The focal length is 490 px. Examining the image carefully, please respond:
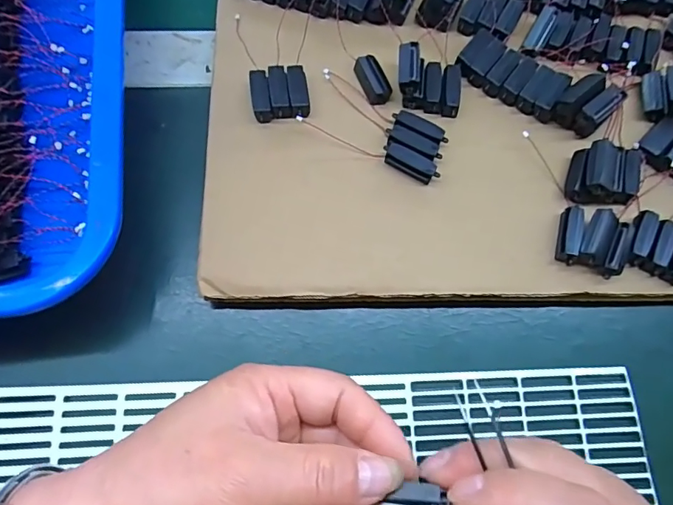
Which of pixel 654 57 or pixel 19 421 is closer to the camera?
pixel 19 421

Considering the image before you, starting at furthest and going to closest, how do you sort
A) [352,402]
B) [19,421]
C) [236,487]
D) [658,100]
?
[658,100], [19,421], [352,402], [236,487]

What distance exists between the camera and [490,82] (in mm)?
273

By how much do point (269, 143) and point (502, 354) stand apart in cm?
16.5

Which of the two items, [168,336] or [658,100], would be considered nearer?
[168,336]

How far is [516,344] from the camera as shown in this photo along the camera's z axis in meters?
0.253

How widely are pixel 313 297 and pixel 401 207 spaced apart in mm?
68

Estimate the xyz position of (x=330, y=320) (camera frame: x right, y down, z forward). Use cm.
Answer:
(-0.3, 3.5, 25.1)

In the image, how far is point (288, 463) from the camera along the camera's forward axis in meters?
0.162

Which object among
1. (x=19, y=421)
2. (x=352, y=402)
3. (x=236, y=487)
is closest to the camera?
(x=236, y=487)

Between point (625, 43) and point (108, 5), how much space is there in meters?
0.286

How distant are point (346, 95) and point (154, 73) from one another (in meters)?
0.118

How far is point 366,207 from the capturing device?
25.9 centimetres

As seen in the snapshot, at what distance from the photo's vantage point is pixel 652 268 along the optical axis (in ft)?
0.801

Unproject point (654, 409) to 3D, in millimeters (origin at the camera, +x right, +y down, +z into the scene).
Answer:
(161, 79, 247)

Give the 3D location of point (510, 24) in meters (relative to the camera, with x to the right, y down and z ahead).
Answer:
(0.102, -0.134, 0.286)

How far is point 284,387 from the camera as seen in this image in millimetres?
188

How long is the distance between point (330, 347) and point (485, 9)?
21.5 centimetres

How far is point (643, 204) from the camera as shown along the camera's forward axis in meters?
0.261

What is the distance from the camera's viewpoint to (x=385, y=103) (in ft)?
0.903

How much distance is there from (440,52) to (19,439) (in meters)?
0.296

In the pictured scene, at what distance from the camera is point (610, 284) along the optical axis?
0.811 ft

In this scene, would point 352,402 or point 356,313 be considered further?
point 356,313
